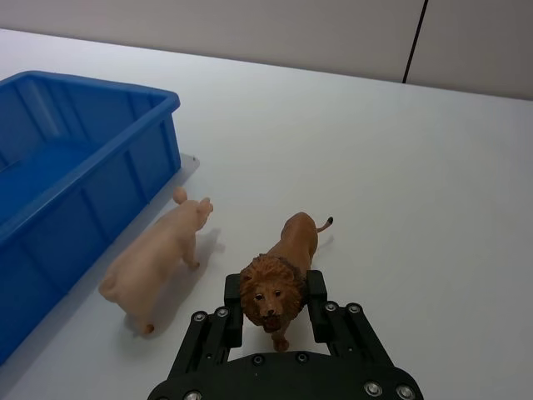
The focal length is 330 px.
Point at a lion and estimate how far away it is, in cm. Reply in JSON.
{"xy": [272, 281], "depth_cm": 15.5}
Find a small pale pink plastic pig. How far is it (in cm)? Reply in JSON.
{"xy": [134, 279], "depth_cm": 17.8}
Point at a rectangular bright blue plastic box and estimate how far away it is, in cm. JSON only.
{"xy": [54, 172], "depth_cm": 31.4}
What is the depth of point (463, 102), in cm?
40.7
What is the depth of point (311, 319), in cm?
14.9
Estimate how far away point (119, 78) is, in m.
0.483
